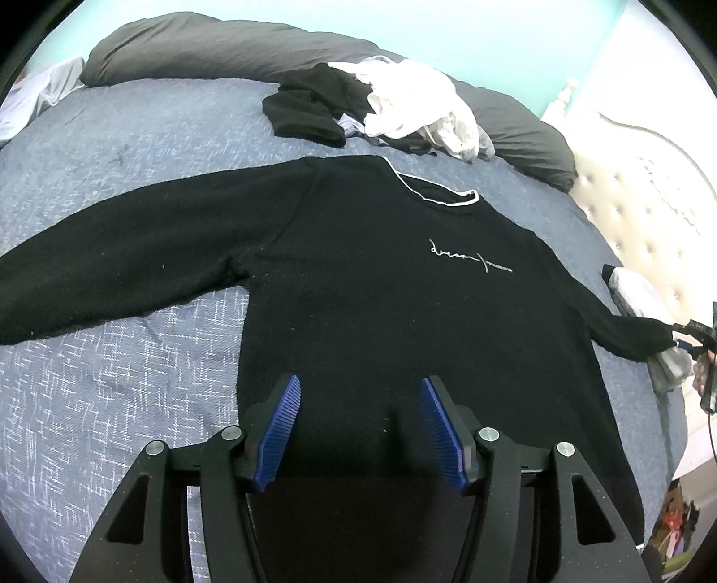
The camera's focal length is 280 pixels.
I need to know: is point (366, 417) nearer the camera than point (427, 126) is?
yes

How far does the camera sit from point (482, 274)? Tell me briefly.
27.7 cm.

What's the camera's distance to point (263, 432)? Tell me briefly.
I'd say 7.6 cm.

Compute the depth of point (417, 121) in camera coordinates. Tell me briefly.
About 43.2 cm.

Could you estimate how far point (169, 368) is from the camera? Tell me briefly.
Somewhere near 12.9 cm.

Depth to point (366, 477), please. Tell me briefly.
Somewhere near 12.5 cm.

